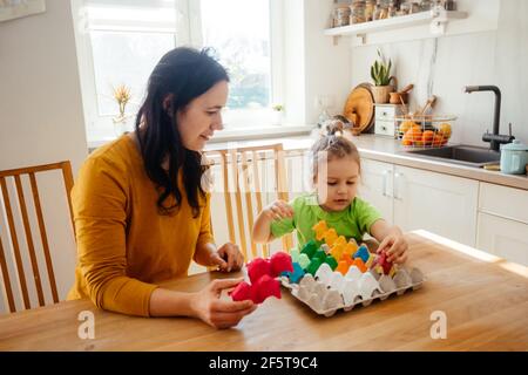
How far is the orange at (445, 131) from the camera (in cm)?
240.6
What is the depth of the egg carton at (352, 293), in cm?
88.3
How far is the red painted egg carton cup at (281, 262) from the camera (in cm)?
95.5
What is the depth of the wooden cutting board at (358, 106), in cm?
307.2
